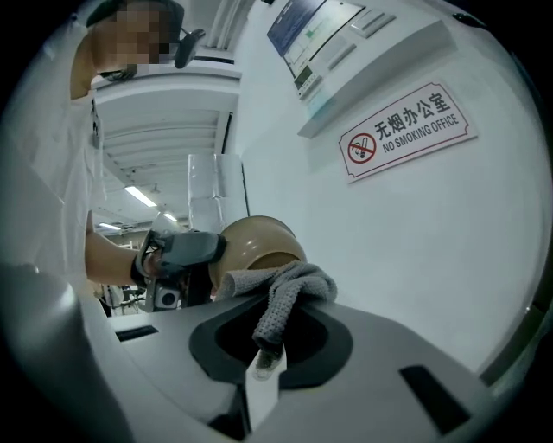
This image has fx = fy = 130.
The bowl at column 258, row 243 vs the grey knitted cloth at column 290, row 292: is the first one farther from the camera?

Yes.

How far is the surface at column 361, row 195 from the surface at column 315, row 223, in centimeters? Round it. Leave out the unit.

15

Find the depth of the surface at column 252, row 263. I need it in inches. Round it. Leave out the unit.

4

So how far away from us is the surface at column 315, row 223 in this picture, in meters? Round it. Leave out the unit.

0.37

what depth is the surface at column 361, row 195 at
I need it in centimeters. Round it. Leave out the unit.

24

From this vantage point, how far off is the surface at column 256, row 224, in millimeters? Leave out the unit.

117

